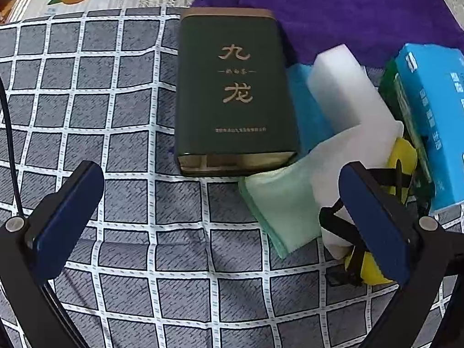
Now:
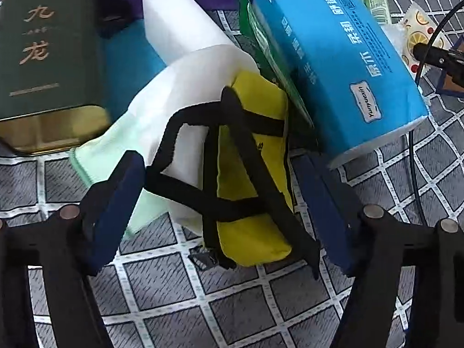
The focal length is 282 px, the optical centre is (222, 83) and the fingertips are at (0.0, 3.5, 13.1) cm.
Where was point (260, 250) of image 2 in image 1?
[378, 274]
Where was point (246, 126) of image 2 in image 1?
[401, 185]
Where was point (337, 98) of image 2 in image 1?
[452, 163]
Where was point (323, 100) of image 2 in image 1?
[442, 163]
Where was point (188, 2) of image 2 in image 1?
[357, 67]
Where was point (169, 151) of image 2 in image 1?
[343, 198]
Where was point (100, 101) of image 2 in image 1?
[297, 150]
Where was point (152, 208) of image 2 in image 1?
[309, 234]
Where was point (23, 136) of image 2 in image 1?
[191, 159]
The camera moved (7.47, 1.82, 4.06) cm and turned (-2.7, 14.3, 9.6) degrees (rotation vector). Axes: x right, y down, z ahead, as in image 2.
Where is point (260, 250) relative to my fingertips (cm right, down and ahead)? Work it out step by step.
In image 1: (378, 274)
Lens distortion: too large to triangulate
Estimated depth ≈ 12.9 cm
Right of the camera ≈ 2.0 cm
Down from the camera ≈ 8.8 cm
From the fingertips = (right, down, depth) - fingertips = (2.0, 8.8, 12.9) - (0.0, 3.5, 13.1) = (2.0, 5.3, -0.2) cm
Between the fingers? no
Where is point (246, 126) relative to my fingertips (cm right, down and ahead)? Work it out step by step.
In image 1: (401, 185)
Lens distortion: too large to triangulate
Estimated depth ≈ 12.5 cm
Right of the camera = (x - centre x) * depth / focal length = (246 - 222) * 12.5 / 282 = 1.1 cm
Down from the camera = (y - centre y) * depth / focal length = (126 - 83) * 12.5 / 282 = 1.9 cm
From the fingertips = (right, down, depth) - fingertips = (1.1, 1.9, 12.5) - (0.0, 3.5, 13.1) = (1.1, -1.6, -0.6) cm
Between the fingers? maybe
